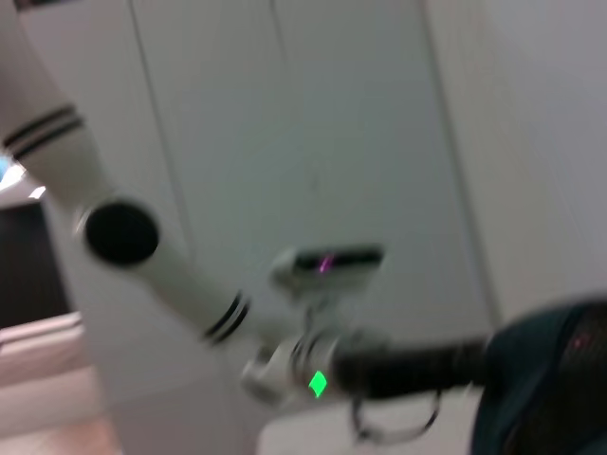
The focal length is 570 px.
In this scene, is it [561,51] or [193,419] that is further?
[193,419]

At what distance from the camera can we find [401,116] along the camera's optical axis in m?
1.434

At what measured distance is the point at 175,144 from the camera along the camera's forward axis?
1.504 meters

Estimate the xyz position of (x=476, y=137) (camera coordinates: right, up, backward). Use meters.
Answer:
(0.389, 0.214, -1.344)

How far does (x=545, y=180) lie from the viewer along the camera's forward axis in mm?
1026

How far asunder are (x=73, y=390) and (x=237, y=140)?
7.676 feet

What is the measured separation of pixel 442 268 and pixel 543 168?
1.628 ft

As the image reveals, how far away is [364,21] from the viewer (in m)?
1.425

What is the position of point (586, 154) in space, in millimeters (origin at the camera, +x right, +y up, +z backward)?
(416, 114, -871)

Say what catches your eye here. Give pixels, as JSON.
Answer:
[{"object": "bag", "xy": [551, 378]}]

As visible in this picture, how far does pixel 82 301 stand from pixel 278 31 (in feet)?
2.964

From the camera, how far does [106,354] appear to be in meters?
1.632

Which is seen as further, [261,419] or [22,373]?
[22,373]

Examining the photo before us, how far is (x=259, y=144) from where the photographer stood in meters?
1.476

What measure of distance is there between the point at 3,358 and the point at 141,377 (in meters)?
2.024

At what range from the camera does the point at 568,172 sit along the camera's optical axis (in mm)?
938

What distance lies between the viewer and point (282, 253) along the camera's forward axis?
4.931 ft

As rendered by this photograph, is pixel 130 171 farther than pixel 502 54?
Yes
